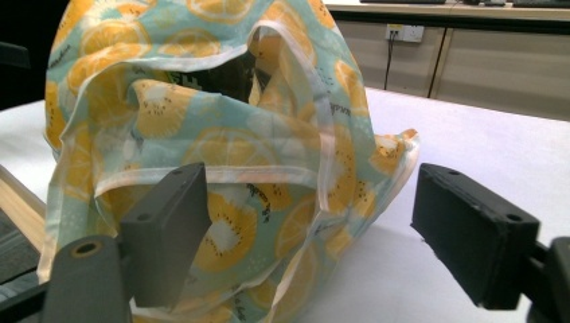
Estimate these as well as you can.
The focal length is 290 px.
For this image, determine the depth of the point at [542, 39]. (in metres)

1.212 metres

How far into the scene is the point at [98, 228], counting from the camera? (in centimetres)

16.0 centimetres

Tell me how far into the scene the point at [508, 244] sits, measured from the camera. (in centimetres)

6.7 centimetres

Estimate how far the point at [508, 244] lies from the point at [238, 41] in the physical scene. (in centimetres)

15.0 centimetres

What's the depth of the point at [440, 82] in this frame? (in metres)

1.472 metres

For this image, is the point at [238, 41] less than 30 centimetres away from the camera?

Yes

